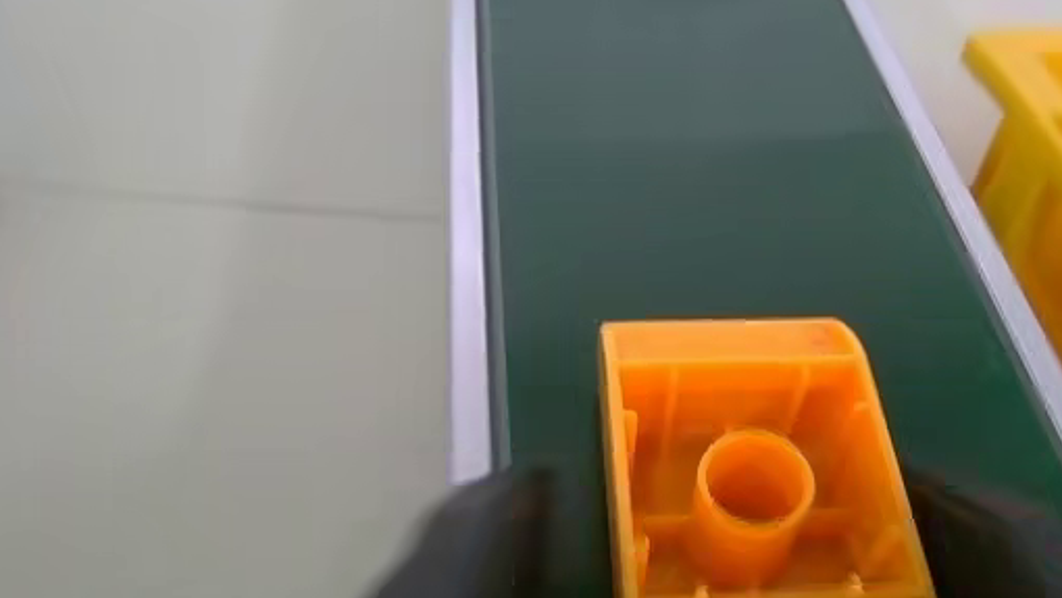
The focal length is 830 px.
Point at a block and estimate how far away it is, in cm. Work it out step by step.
Position in the image: (773, 567)
Endpoints: (614, 575), (924, 555)
Size in the image = √((924 − 614)² + (575 − 555)²) = 311 px
Physical size ≈ 3.3 cm
Depth = focal length × physical size / size in the image = 830 × 3.3 / 311 = 8.8 cm
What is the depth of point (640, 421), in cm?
10.6
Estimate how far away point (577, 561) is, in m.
0.104
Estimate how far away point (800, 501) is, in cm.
9.7
